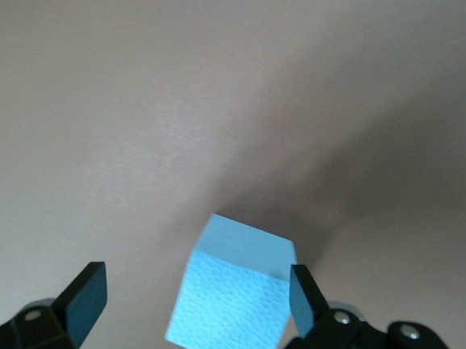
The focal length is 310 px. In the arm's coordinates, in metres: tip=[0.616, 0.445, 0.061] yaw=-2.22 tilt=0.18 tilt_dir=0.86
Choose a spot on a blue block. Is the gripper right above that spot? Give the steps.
Blue block: at (235, 292)
Where the gripper would land: (200, 270)
Offset right in the image ≈ 0.019 m
Offset up in the image ≈ -0.010 m
Image right, in the arm's axes = (cos(yaw), sin(yaw)) = (cos(-2.22), sin(-2.22)) = (-0.605, -0.797)
Image up, in the arm's axes = (-sin(yaw), cos(yaw)) = (0.797, -0.605)
Move = offset right · image right + offset up · image up = 0.019 · (-0.605, -0.797) + (-0.010) · (0.797, -0.605) = (-0.019, -0.009) m
New position = tip + move = (0.616, 0.445) + (-0.019, -0.009) = (0.597, 0.436) m
Length of the move = √((-0.019)² + (-0.009)²) = 0.021 m
Lined up (within 0.02 m)? 0.021 ≥ 0.02, so no
